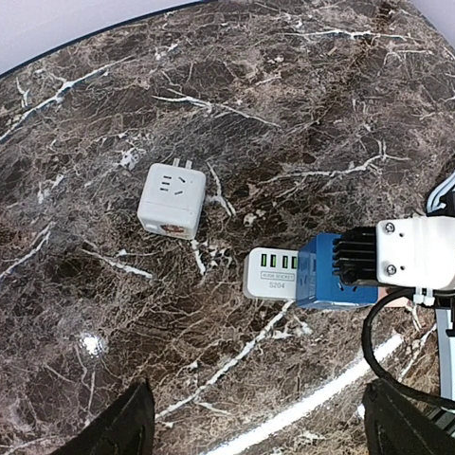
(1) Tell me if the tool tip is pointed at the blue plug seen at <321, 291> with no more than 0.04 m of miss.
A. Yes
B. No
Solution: B.
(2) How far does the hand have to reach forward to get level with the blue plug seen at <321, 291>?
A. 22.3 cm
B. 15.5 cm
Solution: B.
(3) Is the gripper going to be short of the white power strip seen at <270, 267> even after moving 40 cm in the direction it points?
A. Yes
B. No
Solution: B.
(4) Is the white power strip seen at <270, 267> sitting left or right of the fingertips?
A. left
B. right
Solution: B.
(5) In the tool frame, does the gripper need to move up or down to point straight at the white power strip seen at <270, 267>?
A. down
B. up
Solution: A.
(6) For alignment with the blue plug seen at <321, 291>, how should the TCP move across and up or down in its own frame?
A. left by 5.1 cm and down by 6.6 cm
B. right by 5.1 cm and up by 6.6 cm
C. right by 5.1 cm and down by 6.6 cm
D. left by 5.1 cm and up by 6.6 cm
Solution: C.
